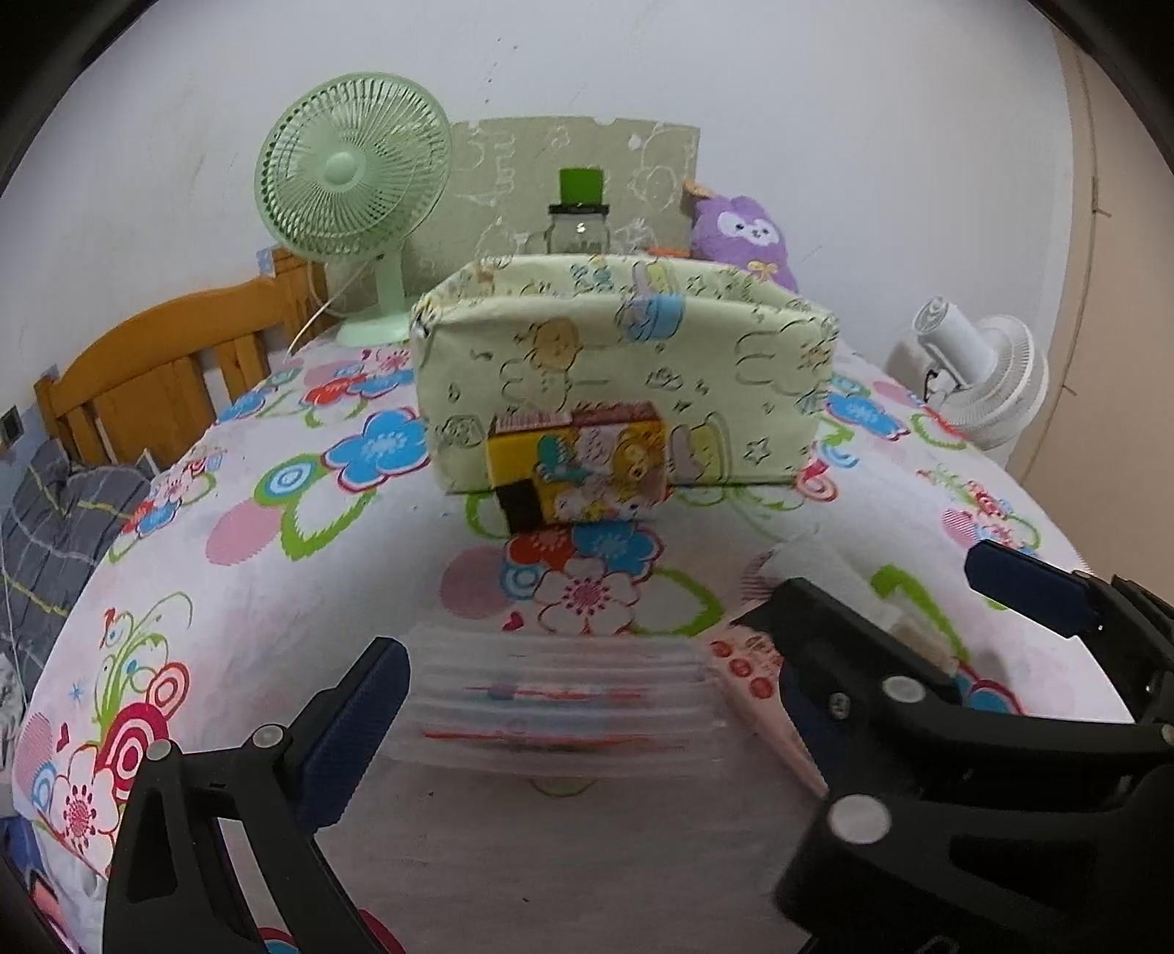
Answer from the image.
1. The purple plush bunny stays where it is. Does the small cartoon carton at (588, 465) need to move up or down in the image to get there?
up
2. Is the small cartoon carton at (588, 465) farther from the camera than the purple plush bunny? Answer farther if so, closer if not.
closer
